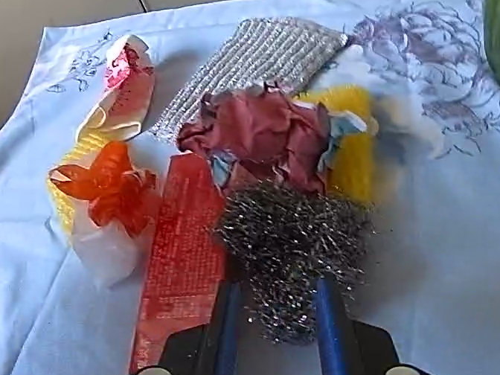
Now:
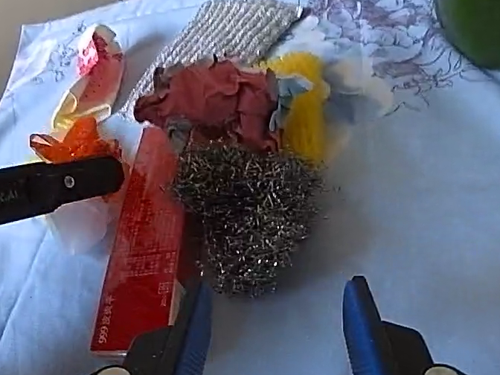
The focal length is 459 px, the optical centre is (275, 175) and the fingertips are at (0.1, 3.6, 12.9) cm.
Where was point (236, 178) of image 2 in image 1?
[286, 220]
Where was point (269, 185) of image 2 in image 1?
[322, 228]
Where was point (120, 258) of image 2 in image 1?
[155, 296]
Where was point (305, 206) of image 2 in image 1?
[356, 250]
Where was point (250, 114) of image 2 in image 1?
[299, 153]
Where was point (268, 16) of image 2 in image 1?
[311, 42]
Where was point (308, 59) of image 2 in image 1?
[358, 94]
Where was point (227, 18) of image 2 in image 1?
[268, 40]
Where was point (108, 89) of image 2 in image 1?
[136, 104]
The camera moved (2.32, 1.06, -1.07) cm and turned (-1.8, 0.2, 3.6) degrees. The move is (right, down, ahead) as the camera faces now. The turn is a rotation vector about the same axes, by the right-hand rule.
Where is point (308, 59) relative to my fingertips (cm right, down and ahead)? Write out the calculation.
Same point in image 1: (358, 94)
Lens distortion: small
Without the rotation = (358, 94) rotated by (1.8, -0.2, -3.6) degrees = (351, 74)
Parallax in x = 351 − 308 = 43 px
Pixels from centre = 351 − 275 = 76 px
Depth = (focal length × move right − pixels from centre × move ahead) ÷ parallax = (459 × 2.32 − 76 × (-1.07)) ÷ 43 = (1064.88 − (-81.32)) ÷ 43 = 1146.2 ÷ 43 = 26.7 cm
Right of the camera ≈ 1.9 cm
Down from the camera ≈ -7.0 cm
Offset = (right, down, depth) − fingertips = (1.9, -7.0, 26.7) − (0.1, 3.6, 12.9) = (1.8, -10.6, 13.8) cm
Between the fingers? no
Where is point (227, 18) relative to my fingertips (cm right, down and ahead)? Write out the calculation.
Same point in image 1: (268, 40)
Lens distortion: too large to triangulate
Estimated depth ≈ 32.8 cm
Right of the camera ≈ -3.6 cm
Down from the camera ≈ -11.7 cm
Offset = (right, down, depth) − fingertips = (-3.6, -11.7, 32.8) − (0.1, 3.6, 12.9) = (-3.7, -15.3, 19.9) cm
Between the fingers? no
